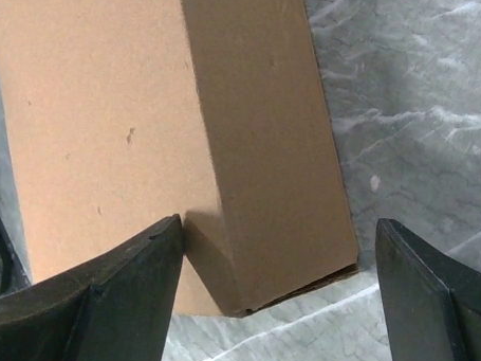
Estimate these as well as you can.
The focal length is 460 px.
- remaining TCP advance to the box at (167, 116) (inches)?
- Roughly 1.0 in.
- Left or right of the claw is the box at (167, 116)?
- Left, no doubt.
